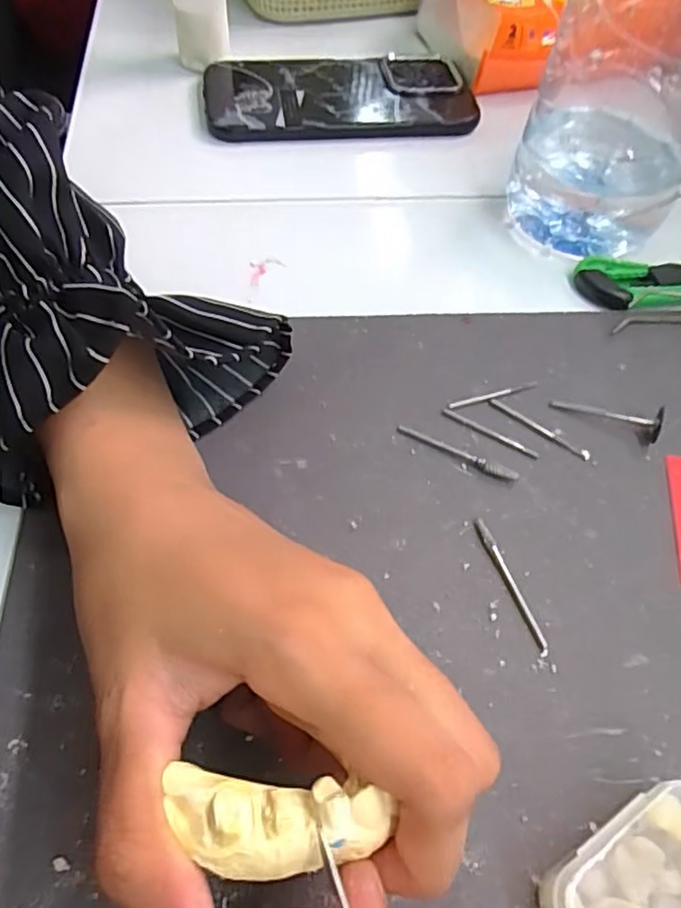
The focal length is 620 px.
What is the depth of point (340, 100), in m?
0.398
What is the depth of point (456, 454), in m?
0.252
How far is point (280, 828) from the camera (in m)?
0.124
